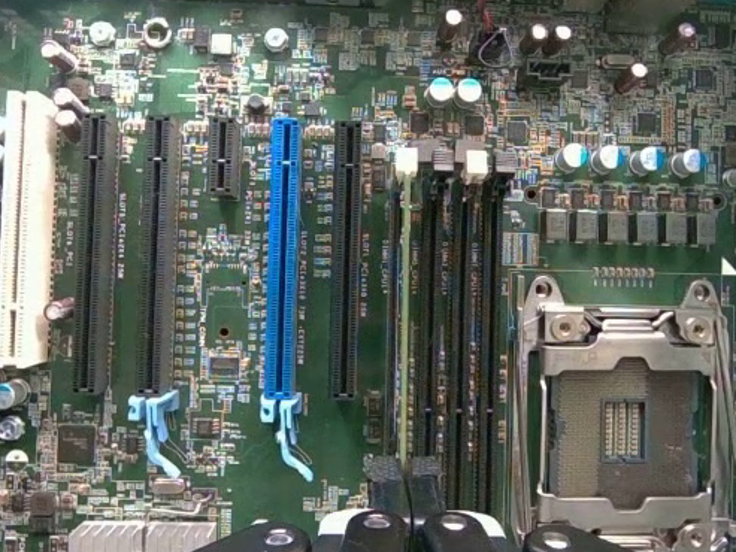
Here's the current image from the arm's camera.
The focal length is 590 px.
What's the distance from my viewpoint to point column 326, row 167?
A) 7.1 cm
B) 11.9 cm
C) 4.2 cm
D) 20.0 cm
D) 20.0 cm
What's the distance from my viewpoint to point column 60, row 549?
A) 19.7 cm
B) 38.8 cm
A) 19.7 cm
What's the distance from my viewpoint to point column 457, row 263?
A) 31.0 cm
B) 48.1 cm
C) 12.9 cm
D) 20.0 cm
D) 20.0 cm
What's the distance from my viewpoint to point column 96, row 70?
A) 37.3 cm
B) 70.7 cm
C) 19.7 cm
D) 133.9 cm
C) 19.7 cm
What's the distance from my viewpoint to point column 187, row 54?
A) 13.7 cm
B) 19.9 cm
B) 19.9 cm
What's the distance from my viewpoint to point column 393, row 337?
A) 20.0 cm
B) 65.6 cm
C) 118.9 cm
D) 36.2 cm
A) 20.0 cm
